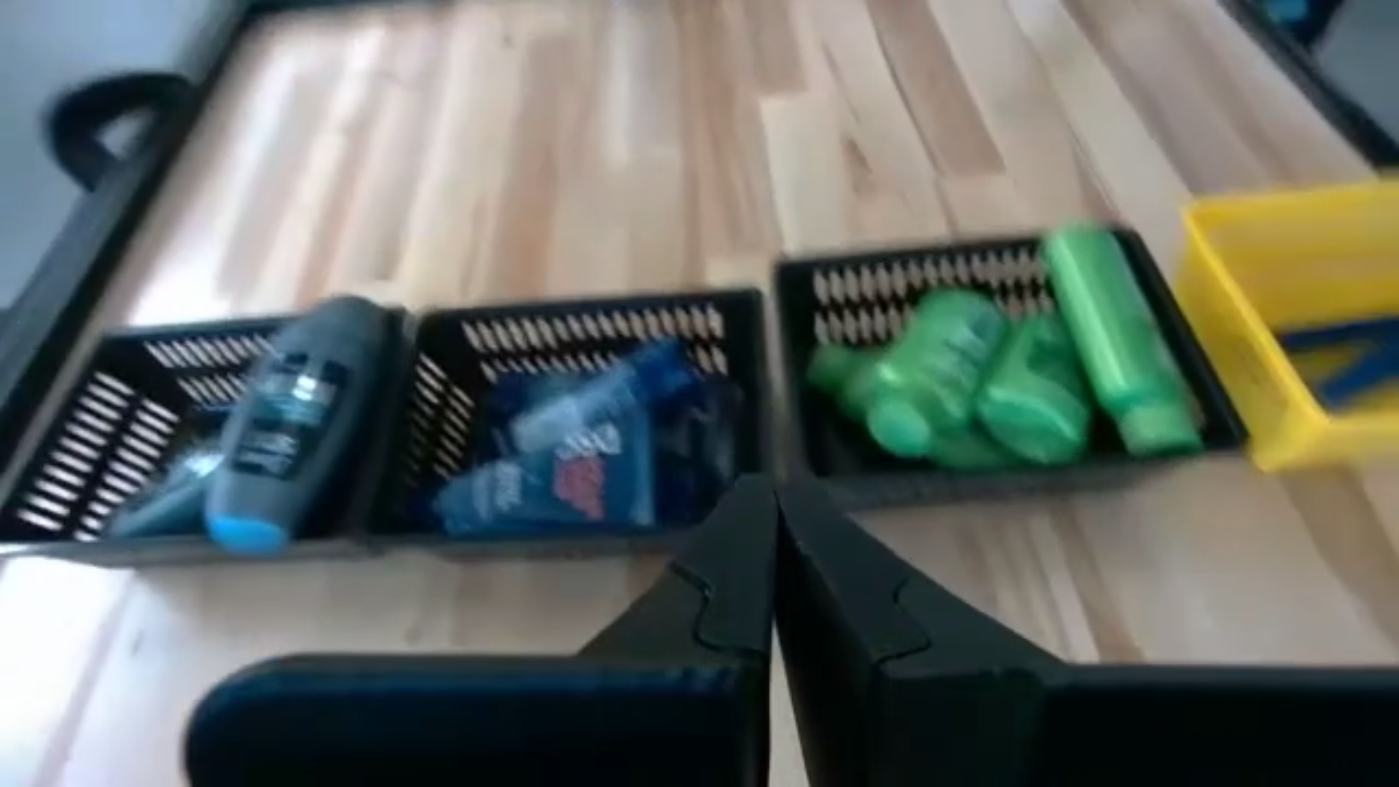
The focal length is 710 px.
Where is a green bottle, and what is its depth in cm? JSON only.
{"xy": [1133, 372], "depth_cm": 25.9}
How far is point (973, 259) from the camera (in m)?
0.315
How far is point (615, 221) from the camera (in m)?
0.424
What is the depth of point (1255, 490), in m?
0.291
